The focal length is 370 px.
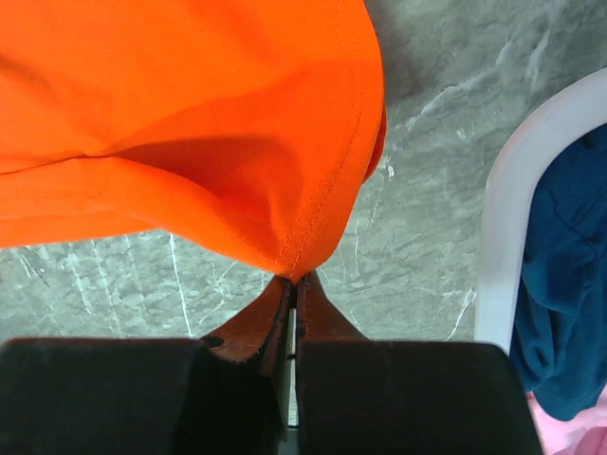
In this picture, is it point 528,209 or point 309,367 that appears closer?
point 309,367

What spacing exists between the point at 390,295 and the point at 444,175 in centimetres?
10.4

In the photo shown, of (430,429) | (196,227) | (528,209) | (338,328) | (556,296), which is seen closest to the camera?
(430,429)

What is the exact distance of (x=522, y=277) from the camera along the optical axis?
13.9cm

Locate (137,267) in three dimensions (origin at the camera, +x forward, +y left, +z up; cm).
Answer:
(31.8, 14.8, -3.6)

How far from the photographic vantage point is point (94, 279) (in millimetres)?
337

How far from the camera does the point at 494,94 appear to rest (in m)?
0.193

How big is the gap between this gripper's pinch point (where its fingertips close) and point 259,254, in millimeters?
50

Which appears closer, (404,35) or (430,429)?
(430,429)

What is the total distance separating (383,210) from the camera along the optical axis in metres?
0.243

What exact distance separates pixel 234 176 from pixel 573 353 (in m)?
0.210

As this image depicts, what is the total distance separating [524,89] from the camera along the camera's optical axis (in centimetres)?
18.9

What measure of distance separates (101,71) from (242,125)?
3.64 inches

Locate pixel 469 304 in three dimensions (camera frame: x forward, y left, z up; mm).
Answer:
(274, -116, -58)

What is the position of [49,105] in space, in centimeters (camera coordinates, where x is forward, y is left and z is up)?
(23.9, 17.0, 7.8)

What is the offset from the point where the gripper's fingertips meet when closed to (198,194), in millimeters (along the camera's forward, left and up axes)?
(77, 63, 37)

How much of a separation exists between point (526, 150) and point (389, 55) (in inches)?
4.43

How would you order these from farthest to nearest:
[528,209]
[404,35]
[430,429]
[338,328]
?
[404,35], [528,209], [338,328], [430,429]

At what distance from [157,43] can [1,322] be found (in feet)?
1.282

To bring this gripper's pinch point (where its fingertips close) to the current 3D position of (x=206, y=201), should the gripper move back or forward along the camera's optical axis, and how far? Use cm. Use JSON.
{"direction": "forward", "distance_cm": 7.4}

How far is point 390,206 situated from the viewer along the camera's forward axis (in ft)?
0.790

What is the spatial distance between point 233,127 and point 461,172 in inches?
5.41

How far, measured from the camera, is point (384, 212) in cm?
24.4

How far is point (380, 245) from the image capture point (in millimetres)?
259

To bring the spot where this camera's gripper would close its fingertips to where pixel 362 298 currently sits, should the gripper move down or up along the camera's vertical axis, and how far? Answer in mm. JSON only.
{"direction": "down", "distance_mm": 38}

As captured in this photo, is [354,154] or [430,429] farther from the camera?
[354,154]

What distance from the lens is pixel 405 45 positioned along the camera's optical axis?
0.188 meters
